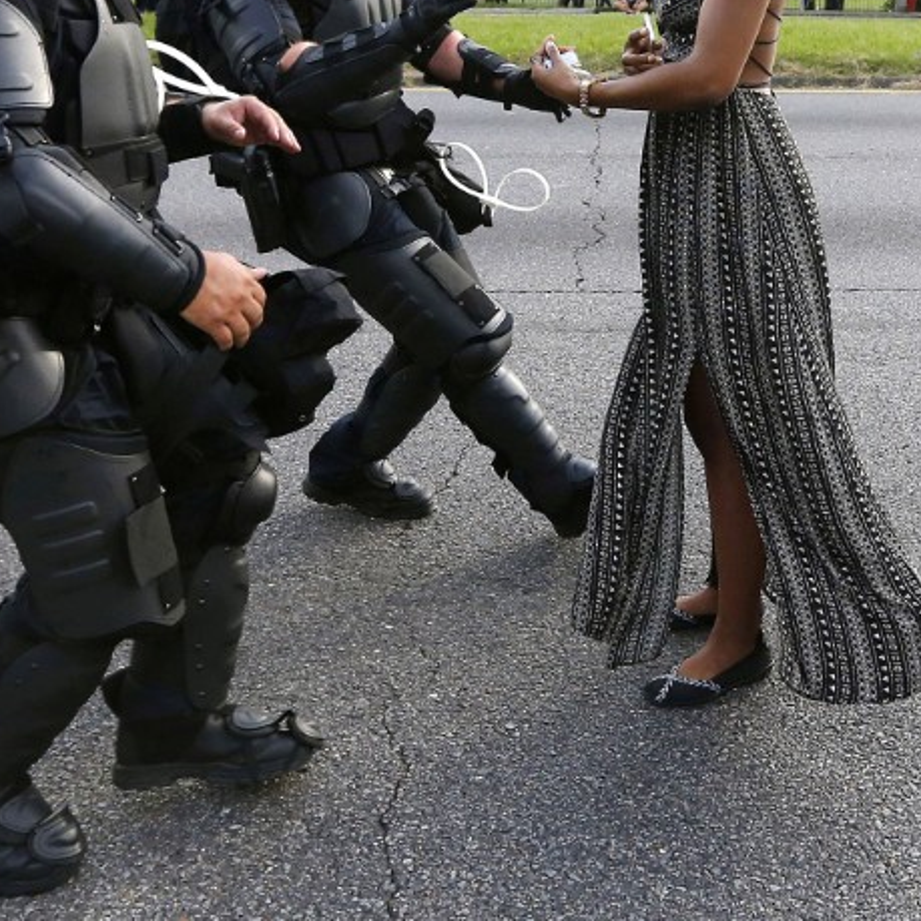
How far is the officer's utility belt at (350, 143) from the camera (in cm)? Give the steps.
Opposite edges: (270, 161), (432, 128)
True size ≈ 38.8 cm
Size in pixels = √((432 − 270)² + (161 − 128)²) = 165 px
Focal length ≈ 1500 px
Depth = focal length × true size ÷ size in pixels = 1500 × 38.8 ÷ 165 = 352.7 cm
